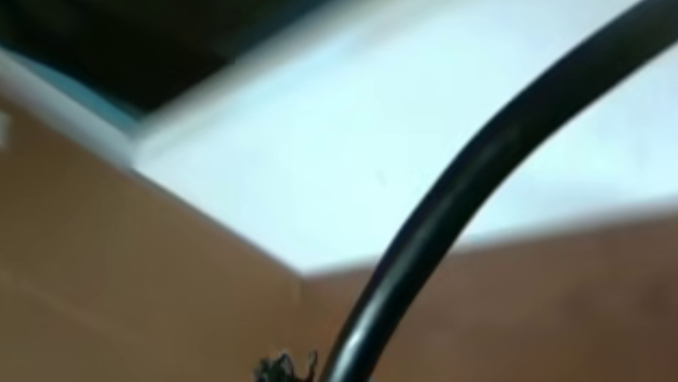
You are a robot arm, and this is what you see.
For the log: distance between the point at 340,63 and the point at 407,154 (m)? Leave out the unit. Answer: 0.156
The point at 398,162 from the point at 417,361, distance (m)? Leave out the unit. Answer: 0.261
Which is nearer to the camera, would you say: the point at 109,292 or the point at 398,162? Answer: point at 398,162
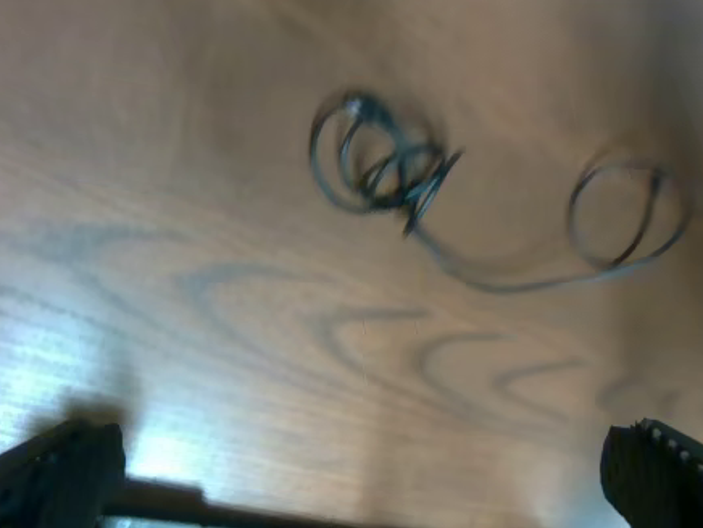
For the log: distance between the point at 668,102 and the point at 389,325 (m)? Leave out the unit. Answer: 0.399
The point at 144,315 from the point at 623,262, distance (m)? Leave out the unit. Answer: 0.473
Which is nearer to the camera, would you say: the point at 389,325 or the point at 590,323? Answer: point at 389,325
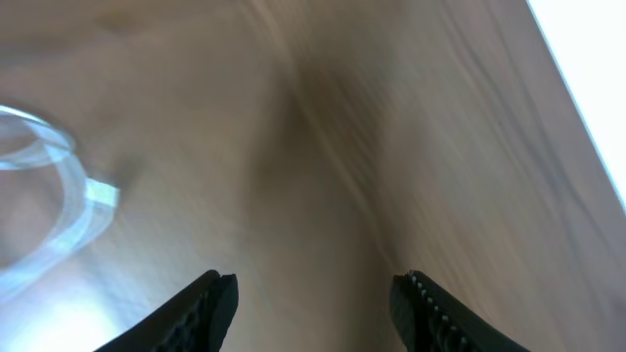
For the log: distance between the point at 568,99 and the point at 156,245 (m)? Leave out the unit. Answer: 0.521
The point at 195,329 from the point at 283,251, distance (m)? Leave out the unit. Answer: 0.197
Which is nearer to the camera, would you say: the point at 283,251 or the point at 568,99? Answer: point at 283,251
